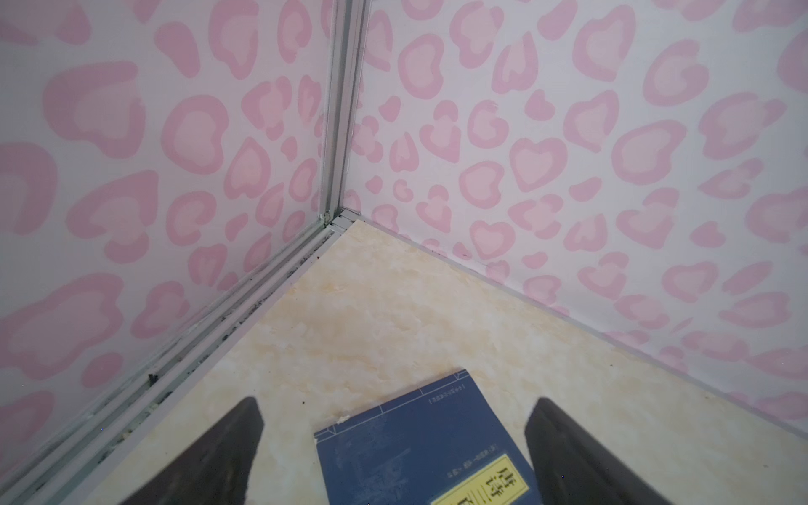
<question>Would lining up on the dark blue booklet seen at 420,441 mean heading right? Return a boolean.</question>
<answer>True</answer>
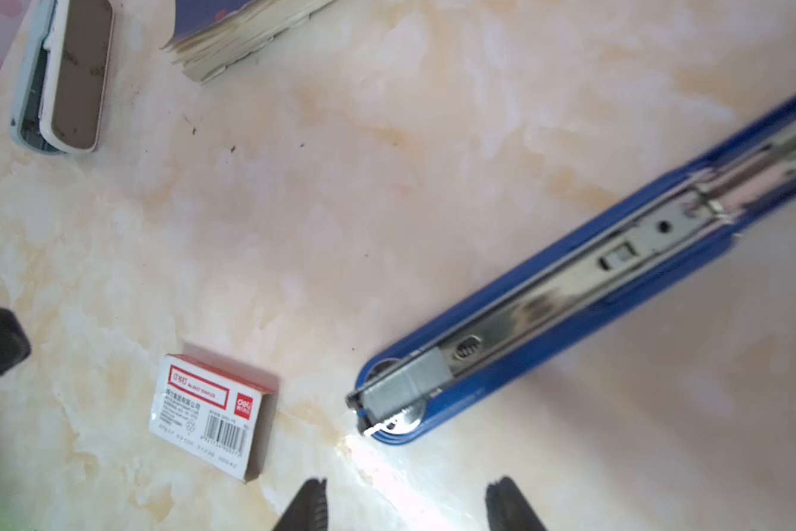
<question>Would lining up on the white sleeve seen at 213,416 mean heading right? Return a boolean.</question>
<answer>False</answer>
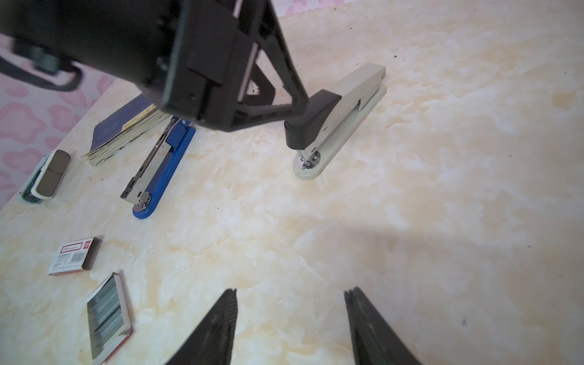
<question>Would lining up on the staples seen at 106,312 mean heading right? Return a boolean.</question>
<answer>False</answer>
